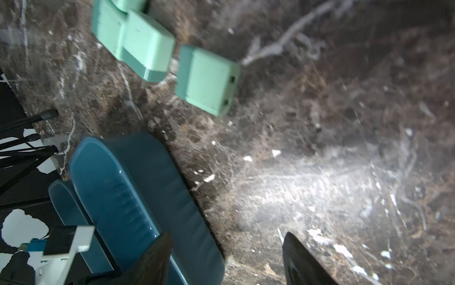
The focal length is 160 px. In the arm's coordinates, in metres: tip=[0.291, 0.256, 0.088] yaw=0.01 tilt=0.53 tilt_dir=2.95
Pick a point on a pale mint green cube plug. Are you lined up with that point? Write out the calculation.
Pale mint green cube plug: pixel (149, 42)
Spot straight below the gripper: (264, 175)
Error right in the image ≈ -0.105 m
Error up in the image ≈ 0.110 m
Image right, in the arm's axes = (cos(yaw), sin(yaw)) = (cos(0.01), sin(0.01)) = (1.000, 0.010)
Image up, in the arm's axes = (-sin(yaw), cos(yaw)) = (-0.010, 1.000)
Move = error right × image right + error up × image up = -0.105 × (1.000, 0.010) + 0.110 × (-0.010, 1.000) = (-0.106, 0.109) m
Target = tip + move = (0.291, 0.256) + (-0.106, 0.109) = (0.185, 0.365) m
Distance to move = √((-0.106)² + 0.109²) = 0.152 m
Lined up (within 0.02 m)? 0.152 ≥ 0.02, so no
